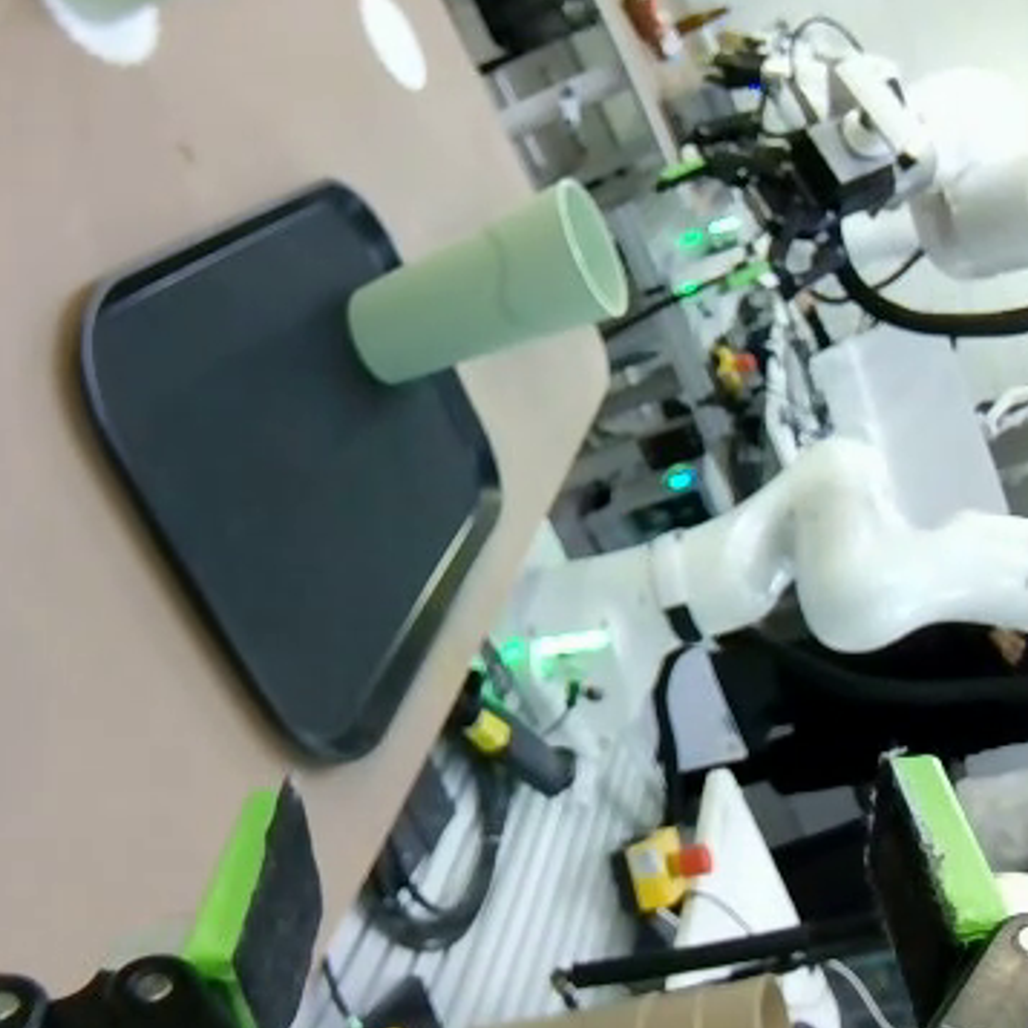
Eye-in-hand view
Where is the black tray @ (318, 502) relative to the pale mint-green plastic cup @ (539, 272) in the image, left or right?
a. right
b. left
b
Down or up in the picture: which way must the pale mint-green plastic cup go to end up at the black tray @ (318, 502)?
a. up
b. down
b
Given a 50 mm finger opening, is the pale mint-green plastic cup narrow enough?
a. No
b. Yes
a
